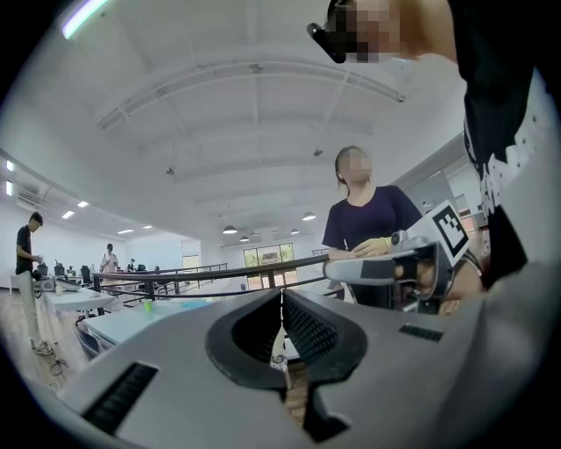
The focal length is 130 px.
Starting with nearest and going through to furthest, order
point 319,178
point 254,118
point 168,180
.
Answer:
point 254,118 → point 168,180 → point 319,178

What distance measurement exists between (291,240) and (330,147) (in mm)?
5247

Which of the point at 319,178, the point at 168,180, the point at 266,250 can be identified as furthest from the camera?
the point at 266,250

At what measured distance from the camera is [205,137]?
2348mm

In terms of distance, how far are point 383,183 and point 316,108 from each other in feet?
9.524

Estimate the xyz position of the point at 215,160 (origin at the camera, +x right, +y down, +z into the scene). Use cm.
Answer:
(-184.8, -183.6, 332.0)

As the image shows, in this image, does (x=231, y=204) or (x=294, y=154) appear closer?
(x=294, y=154)

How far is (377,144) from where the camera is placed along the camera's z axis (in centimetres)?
294.2

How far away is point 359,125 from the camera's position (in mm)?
2747

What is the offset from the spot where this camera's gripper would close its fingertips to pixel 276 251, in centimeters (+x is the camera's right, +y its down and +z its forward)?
(-24.7, 145.8, 742.2)

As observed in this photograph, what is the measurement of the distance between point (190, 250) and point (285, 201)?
507.2 centimetres

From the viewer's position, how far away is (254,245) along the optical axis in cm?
765.5

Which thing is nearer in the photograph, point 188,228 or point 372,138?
point 372,138

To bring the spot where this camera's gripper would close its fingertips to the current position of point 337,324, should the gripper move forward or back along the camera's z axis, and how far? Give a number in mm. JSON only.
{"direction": "back", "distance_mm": 37}

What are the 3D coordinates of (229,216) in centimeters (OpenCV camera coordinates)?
(-254.3, -43.5, 632.0)

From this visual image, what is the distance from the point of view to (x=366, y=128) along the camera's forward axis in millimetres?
2804

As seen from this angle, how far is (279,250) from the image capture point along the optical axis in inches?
296.35

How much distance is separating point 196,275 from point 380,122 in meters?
4.884

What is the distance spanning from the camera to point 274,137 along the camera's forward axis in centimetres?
301.4

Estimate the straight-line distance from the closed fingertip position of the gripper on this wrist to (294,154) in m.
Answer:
4.271

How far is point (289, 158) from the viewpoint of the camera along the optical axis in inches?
152.64

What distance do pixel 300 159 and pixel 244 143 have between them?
1.795 m

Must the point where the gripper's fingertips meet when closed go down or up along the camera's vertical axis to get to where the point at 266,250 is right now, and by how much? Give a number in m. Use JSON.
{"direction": "down", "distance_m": 1.421}

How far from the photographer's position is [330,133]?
2921 mm

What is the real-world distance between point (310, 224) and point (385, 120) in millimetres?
6000

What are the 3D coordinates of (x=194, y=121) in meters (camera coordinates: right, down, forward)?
(-1.735, -2.081, 1.986)

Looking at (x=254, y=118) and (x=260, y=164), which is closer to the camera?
(x=254, y=118)
